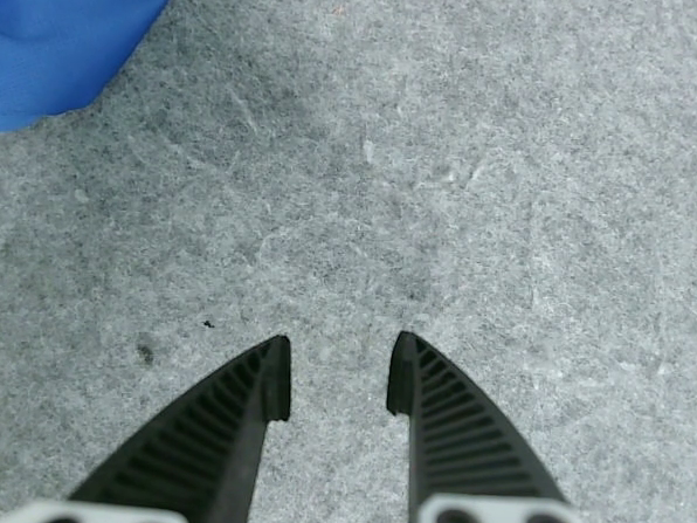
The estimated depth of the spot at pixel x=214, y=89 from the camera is 8.8 in.
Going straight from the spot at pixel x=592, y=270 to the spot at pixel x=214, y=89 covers 7.3 in.
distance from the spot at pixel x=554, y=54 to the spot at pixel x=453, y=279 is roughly 4.6 in
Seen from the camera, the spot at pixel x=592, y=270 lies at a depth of 9.4 in.
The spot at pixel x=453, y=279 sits 9.1 in from the camera.
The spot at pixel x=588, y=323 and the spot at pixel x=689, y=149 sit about 3.9 in from each other.
